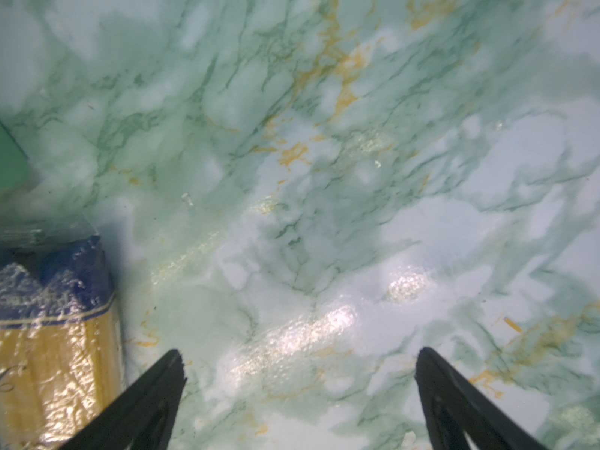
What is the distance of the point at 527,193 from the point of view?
0.107 m

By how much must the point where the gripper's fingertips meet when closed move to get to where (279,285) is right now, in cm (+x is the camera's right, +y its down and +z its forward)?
(-0.8, -2.0, 2.8)

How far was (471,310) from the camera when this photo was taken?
12.2cm

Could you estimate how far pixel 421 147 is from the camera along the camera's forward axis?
10.5cm

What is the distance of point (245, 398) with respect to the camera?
142 mm

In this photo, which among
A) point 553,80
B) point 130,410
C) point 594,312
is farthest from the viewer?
point 594,312

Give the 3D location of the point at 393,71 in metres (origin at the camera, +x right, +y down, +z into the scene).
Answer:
(0.037, -0.057, 0.098)

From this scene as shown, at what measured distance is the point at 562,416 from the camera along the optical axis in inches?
5.33

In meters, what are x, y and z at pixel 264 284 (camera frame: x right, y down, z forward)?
(-0.017, 0.027, 0.124)

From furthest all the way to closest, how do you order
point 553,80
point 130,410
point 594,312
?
point 594,312, point 553,80, point 130,410

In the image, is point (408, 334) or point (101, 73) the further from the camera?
point (408, 334)

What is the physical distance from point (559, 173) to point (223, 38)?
14.7 centimetres

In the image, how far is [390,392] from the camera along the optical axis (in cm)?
13.7

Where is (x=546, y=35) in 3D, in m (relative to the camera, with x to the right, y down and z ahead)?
(0.092, -0.067, 0.093)

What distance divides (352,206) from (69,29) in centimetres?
13.5

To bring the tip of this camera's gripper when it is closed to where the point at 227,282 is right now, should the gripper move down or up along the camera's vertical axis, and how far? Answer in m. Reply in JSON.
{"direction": "up", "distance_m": 0.021}

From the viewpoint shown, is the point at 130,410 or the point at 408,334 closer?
the point at 130,410

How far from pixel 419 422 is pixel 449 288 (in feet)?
0.250

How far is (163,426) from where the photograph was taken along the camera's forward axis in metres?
0.081

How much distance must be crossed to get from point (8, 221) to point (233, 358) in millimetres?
128

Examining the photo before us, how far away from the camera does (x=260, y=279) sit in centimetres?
12.3

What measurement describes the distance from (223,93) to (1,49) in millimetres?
95

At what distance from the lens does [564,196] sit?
0.352ft

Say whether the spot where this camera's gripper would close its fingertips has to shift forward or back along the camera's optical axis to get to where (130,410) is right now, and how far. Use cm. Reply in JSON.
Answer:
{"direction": "back", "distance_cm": 3.2}

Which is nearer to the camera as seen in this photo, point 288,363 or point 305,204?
point 305,204

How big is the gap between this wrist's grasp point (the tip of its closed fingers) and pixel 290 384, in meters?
0.054
